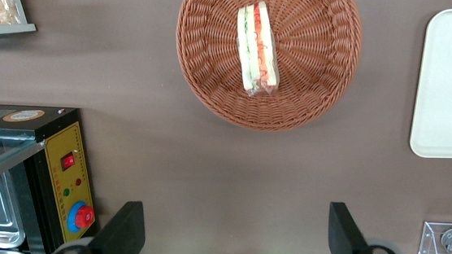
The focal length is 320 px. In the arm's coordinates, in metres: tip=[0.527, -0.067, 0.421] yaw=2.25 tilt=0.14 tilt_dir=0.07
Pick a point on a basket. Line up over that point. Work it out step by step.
Basket: pixel (311, 6)
Where the gripper would land: (269, 84)
Offset right in the picture ≈ 0.064 m
Offset up in the picture ≈ 0.108 m
Picture right, in the arm's axes = (cos(yaw), sin(yaw)) = (cos(2.25), sin(2.25)) = (-0.628, 0.778)
Picture up, in the arm's axes = (-sin(yaw), cos(yaw)) = (-0.778, -0.628)
Move = offset right × picture right + offset up × picture up = 0.064 × (-0.628, 0.778) + 0.108 × (-0.778, -0.628) = (-0.124, -0.018) m
New position = tip + move = (0.527, -0.067) + (-0.124, -0.018) = (0.403, -0.085) m
Distance to move = √((-0.124)² + (-0.018)²) = 0.125 m
Lined up already (within 0.02 m)? 0.125 ≥ 0.02, so no
